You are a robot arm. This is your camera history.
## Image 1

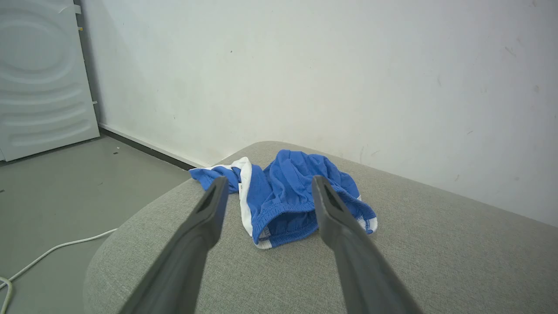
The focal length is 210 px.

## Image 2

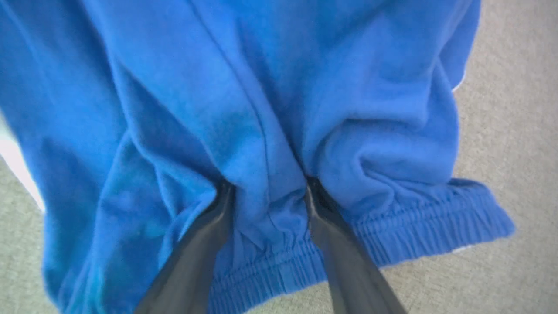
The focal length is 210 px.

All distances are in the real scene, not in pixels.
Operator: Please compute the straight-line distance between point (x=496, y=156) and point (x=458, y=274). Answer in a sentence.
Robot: As the crow flies, point (x=496, y=156) to point (x=458, y=274) is 8.0cm.
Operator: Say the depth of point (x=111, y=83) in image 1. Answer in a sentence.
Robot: The distance between the camera and point (x=111, y=83) in image 1 comes out to 120.2cm.
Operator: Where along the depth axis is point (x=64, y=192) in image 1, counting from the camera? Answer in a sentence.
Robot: Point (x=64, y=192) in image 1 appears at a camera distance of 87.8cm.
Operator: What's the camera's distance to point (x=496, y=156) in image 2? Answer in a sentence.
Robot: The camera depth at point (x=496, y=156) in image 2 is 13.5cm.
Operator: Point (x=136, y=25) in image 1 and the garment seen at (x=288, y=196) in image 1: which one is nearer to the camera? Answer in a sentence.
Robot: The nearer to the camera, of point (x=136, y=25) in image 1 and the garment seen at (x=288, y=196) in image 1, is the garment seen at (x=288, y=196) in image 1.
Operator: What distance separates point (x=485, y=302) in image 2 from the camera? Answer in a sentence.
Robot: The range from the camera to point (x=485, y=302) in image 2 is 13.0cm.
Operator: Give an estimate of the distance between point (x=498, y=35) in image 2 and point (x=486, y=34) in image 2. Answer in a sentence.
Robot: The direct distance between point (x=498, y=35) in image 2 and point (x=486, y=34) in image 2 works out to 1.7cm.
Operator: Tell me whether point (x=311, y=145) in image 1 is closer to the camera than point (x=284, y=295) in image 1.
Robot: no
